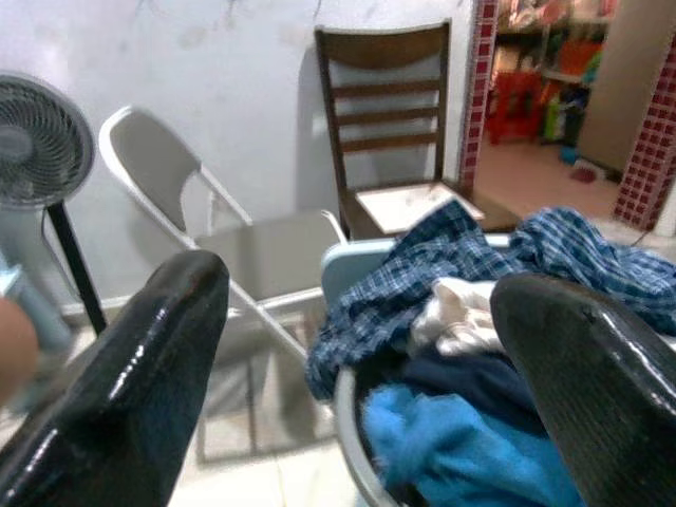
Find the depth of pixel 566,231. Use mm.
About 401 millimeters
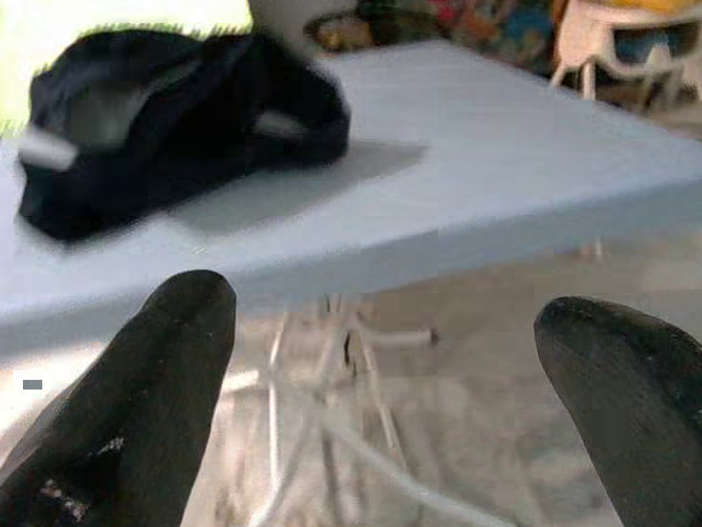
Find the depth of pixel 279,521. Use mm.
About 939 millimeters
